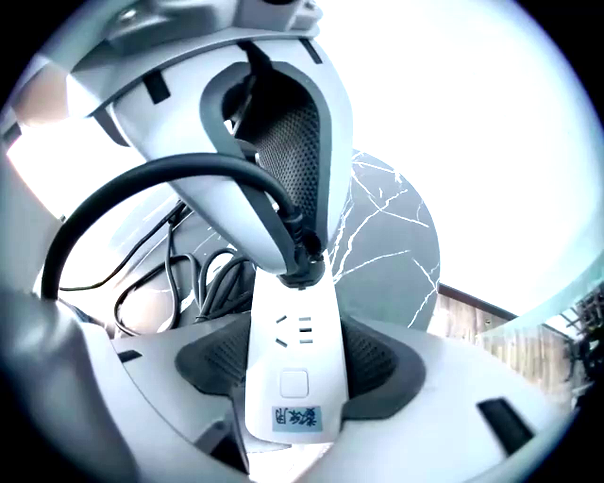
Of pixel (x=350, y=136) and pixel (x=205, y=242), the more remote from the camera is pixel (x=205, y=242).
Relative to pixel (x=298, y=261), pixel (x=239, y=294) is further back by 3 cm.
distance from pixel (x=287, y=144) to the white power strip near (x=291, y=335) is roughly 10 cm
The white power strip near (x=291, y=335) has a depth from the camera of 6 cm.
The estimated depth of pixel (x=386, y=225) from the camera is 16 cm.
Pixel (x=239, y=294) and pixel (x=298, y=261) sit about 7 cm from each other.
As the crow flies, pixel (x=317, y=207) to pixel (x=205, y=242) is 16 cm.
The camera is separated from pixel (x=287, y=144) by 8 cm.
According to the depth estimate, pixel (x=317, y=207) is 8 cm from the camera.
